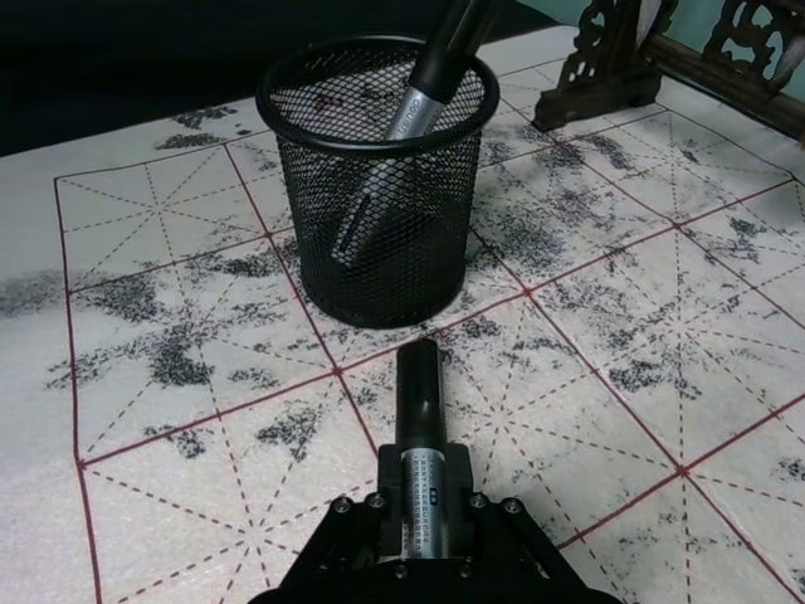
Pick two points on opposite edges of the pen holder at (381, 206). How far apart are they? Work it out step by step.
Actual size ≈ 12.3 cm
Edge pixels: (363, 38), (432, 315)
Apparent size = sqrt((432 - 363)^2 + (315 - 38)^2) = 285 px
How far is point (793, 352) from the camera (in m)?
0.215
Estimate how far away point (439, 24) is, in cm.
18.5
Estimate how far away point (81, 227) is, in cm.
27.1
